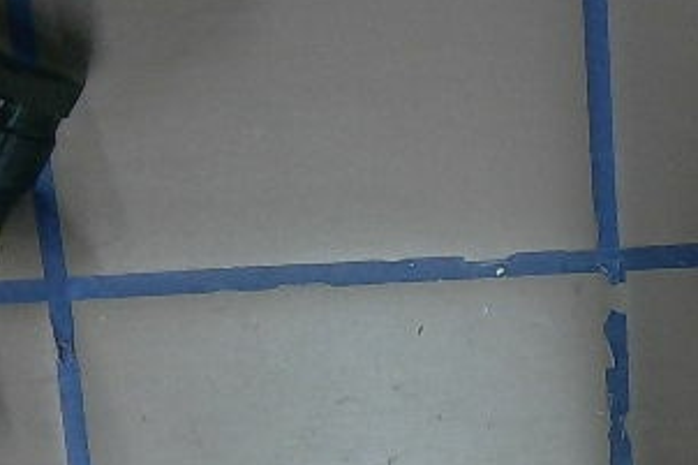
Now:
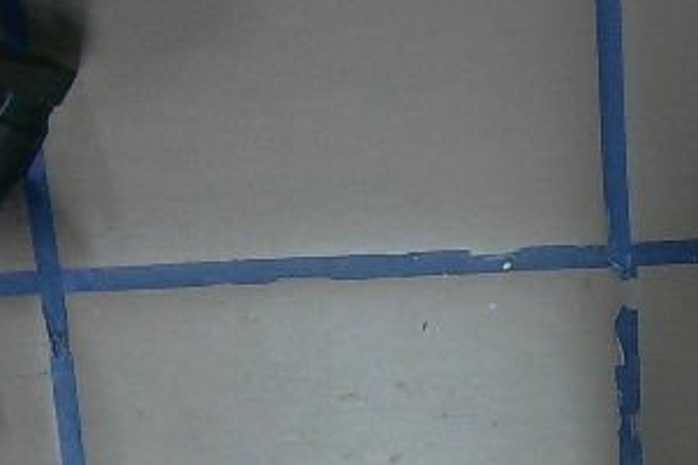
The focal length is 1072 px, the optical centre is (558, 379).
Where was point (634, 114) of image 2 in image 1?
[622, 124]
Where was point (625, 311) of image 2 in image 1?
[614, 315]
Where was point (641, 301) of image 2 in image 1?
[629, 305]
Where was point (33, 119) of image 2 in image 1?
[42, 130]
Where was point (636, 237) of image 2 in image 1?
[624, 242]
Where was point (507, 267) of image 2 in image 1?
[500, 272]
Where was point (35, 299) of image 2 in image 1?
[43, 306]
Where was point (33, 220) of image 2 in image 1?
[41, 229]
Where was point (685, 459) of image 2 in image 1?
[674, 458]
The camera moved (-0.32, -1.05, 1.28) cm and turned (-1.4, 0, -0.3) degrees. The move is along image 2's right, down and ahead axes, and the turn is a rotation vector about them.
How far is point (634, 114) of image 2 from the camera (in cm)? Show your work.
Same point in image 1: (622, 124)
Lens distortion: small
Corrected for the turn = (622, 124) rotated by (1.4, 0, 0.3) degrees = (624, 96)
Shift in y = 96 - 114 = -18 px
Pixels from centre = 96 - 379 = -283 px
Depth = (focal length * move down - pixels from centre * move ahead) / shift = (1072 * (-1.05) - (-283) * 1.28) / (-18) = (-1125.6 - (-362.24)) / (-18) = -763.36 / (-18) = 42.4 cm
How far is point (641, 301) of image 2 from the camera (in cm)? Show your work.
Same point in image 1: (629, 305)
Lens distortion: small
Corrected for the turn = (629, 305) rotated by (1.4, 0, 0.3) degrees = (630, 279)
Shift in y = 279 - 301 = -22 px
Pixels from centre = 279 - 379 = -100 px
Depth = (focal length * move down - pixels from centre * move ahead) / shift = (1072 * (-1.05) - (-100) * 1.28) / (-22) = (-1125.6 - (-128)) / (-22) = -997.6 / (-22) = 45.3 cm
